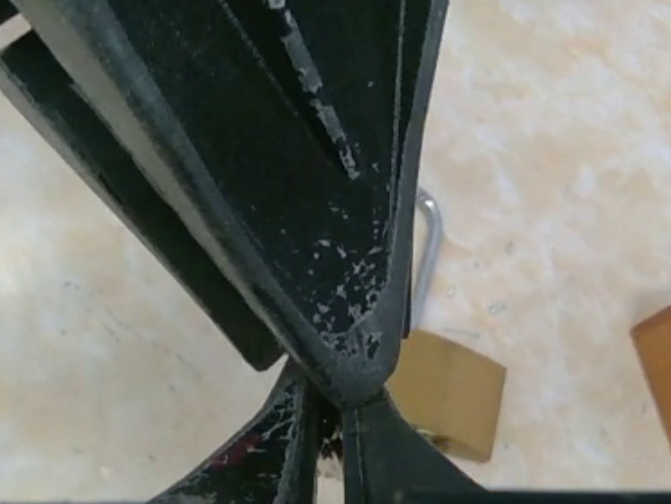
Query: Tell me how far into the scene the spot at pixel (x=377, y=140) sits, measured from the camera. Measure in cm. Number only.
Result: 11.0
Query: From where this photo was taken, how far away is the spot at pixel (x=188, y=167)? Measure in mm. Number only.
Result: 95
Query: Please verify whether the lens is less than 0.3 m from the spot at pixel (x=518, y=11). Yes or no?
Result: no
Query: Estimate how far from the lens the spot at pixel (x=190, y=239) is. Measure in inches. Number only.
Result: 5.2
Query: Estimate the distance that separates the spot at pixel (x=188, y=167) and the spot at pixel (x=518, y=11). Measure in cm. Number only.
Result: 41.9
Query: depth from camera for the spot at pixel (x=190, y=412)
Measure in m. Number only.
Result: 0.284
